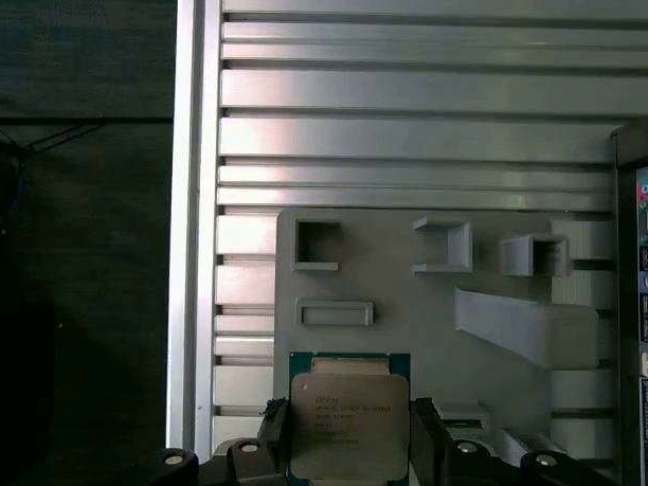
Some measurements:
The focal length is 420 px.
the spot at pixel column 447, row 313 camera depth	13 inches
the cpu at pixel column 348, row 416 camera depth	6 inches
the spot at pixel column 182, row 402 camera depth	13 inches
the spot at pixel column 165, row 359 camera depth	45 inches
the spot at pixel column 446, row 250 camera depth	13 inches
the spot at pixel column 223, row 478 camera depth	4 inches
